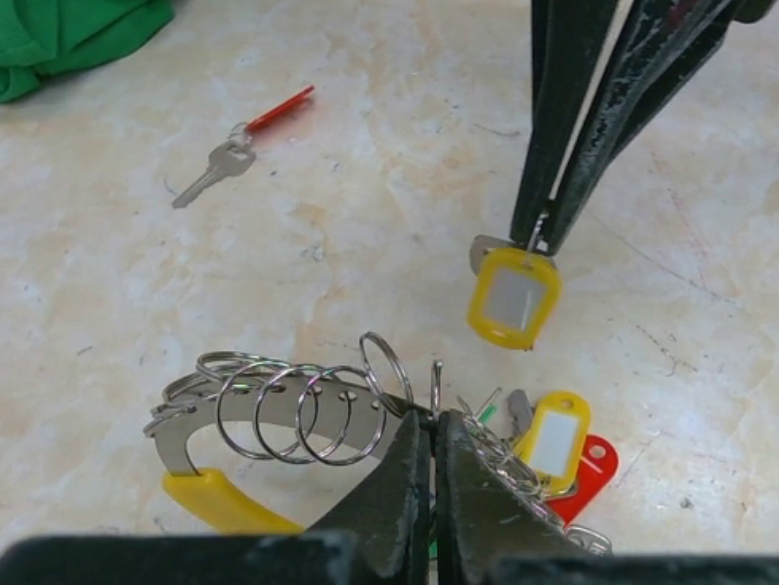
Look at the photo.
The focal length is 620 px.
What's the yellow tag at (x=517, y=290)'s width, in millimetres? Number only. 20
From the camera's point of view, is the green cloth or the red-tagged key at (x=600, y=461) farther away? green cloth
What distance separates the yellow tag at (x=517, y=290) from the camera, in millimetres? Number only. 157
